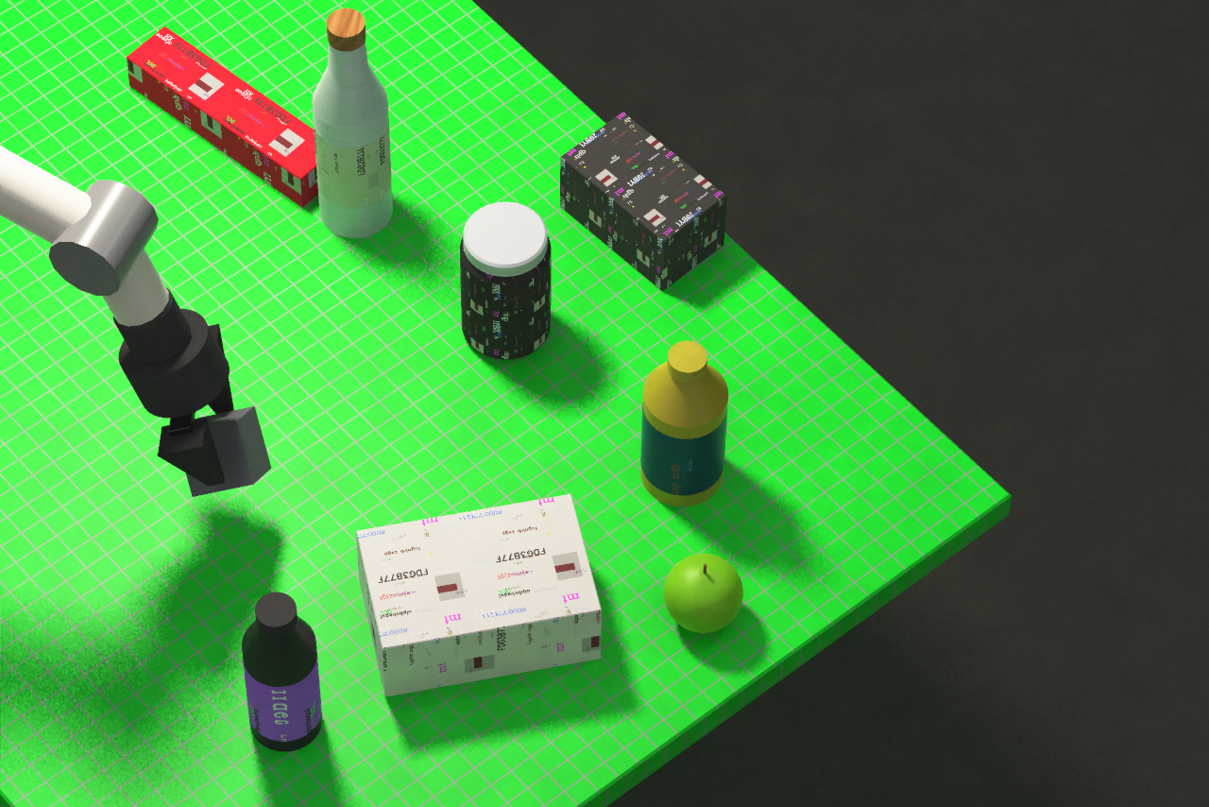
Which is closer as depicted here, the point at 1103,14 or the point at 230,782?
the point at 230,782

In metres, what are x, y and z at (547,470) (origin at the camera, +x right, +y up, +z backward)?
(-0.045, -0.052, -3.262)

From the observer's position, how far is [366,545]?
313.6 centimetres

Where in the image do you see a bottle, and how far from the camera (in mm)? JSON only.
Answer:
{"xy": [351, 134], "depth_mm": 3289}

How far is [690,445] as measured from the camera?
125.09 inches

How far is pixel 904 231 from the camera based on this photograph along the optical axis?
418.8cm

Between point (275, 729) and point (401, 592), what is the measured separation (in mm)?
139

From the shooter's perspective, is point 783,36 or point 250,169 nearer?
point 250,169

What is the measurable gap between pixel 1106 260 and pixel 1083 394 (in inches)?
6.70

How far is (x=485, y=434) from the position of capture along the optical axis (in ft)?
10.766

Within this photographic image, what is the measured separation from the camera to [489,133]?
3462mm

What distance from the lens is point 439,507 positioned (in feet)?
10.628

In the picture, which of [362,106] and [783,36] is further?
[783,36]

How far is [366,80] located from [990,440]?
99.5 centimetres

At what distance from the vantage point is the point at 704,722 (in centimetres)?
313.7

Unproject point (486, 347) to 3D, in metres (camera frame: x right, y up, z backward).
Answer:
(-0.093, 0.045, -3.309)

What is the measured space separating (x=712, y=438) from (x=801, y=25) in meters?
1.244

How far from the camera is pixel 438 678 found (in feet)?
10.272
